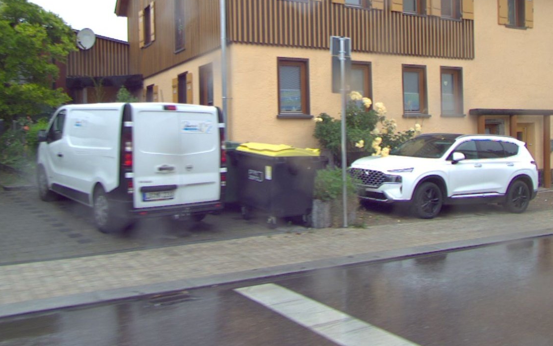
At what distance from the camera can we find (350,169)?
1056 cm

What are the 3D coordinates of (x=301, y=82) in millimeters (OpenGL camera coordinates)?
(593, 2171, -12066)

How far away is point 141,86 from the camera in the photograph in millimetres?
17015

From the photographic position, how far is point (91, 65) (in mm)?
17624

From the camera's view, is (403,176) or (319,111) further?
(319,111)

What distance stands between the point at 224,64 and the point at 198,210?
15.1ft

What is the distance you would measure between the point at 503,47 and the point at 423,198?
27.2 feet

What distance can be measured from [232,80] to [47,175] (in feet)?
14.6

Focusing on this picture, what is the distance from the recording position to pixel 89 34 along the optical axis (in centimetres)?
1705

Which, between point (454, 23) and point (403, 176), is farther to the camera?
point (454, 23)

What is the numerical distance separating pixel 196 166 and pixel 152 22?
979cm

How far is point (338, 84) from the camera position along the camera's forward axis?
8529 mm

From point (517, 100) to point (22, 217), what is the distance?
1494 cm

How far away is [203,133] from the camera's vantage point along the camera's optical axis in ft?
24.9

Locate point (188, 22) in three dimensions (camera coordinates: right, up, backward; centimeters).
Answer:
(-242, 396, -1294)

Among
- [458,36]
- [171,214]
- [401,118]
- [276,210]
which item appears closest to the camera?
[171,214]

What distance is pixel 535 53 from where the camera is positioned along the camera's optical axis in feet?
54.9

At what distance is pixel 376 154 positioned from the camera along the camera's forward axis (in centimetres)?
1088

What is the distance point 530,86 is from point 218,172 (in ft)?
42.9

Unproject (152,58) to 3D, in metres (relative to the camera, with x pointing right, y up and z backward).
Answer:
(-4.16, 3.65, -15.71)

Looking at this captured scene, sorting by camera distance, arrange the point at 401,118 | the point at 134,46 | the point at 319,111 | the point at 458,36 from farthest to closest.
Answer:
the point at 134,46, the point at 458,36, the point at 401,118, the point at 319,111

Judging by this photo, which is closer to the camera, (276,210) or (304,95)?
(276,210)

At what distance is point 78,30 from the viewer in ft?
55.9
